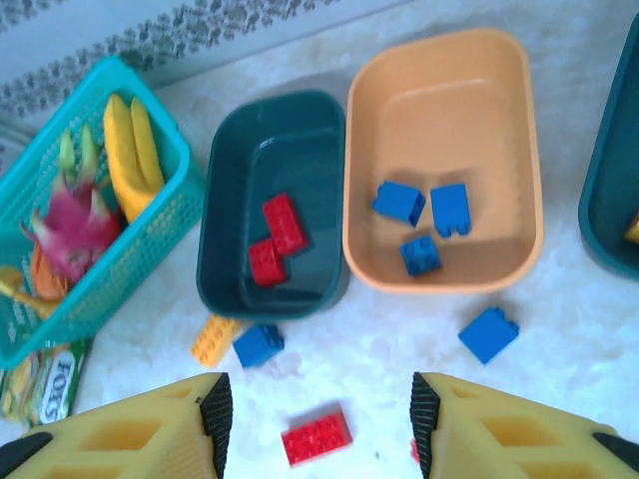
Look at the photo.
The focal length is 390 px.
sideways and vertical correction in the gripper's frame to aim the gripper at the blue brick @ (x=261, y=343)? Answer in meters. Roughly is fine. left: 0.06m and down: 0.20m
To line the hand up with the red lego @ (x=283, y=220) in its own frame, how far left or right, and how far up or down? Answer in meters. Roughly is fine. left: 0.04m and down: 0.10m
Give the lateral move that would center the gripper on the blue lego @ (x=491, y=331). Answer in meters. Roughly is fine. right: 0.14m
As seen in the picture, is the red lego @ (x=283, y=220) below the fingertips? no
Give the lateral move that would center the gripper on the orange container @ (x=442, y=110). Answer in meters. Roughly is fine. right: 0.13m
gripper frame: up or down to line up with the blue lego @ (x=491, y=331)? down
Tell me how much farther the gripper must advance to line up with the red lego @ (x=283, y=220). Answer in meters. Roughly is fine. about 0.34m
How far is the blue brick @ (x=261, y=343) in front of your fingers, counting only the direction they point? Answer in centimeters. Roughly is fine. about 25cm
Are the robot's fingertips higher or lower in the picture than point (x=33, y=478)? higher
